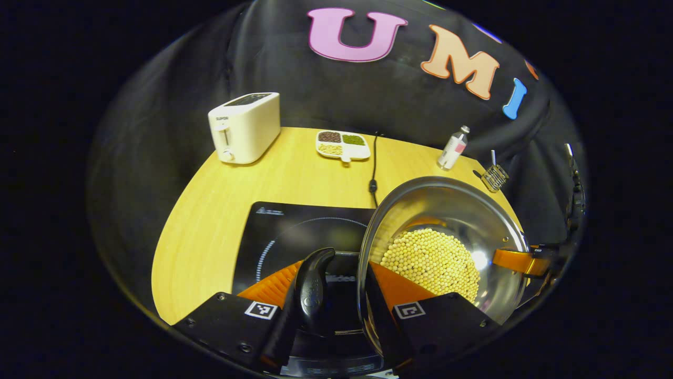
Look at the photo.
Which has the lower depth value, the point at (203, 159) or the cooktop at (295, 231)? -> The cooktop at (295, 231).
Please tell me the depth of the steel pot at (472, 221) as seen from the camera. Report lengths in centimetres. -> 18.5 centimetres.
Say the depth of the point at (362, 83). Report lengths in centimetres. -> Roughly 45.1 centimetres from the viewpoint.
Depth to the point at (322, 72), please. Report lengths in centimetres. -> Its depth is about 42.5 centimetres.
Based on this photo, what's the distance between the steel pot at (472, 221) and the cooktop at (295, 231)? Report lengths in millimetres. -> Roughly 261 millimetres.
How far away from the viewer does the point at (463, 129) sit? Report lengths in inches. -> That's 15.3 inches.
